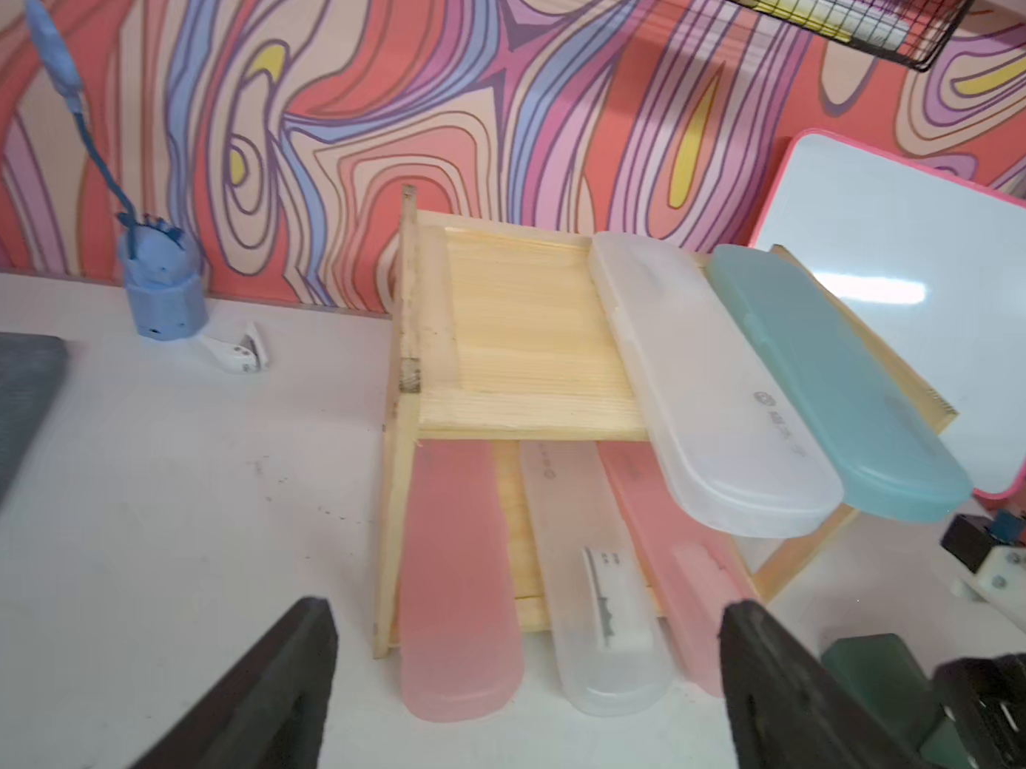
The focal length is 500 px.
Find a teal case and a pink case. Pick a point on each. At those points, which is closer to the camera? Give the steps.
Teal case: pixel (907, 482), depth ~ 22.2 cm
Pink case: pixel (463, 648), depth ~ 30.9 cm
Comparison: 22.2 < 30.9
Answer: teal case
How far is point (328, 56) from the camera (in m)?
0.469
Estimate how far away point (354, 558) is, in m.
0.373
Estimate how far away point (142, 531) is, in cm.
35.0
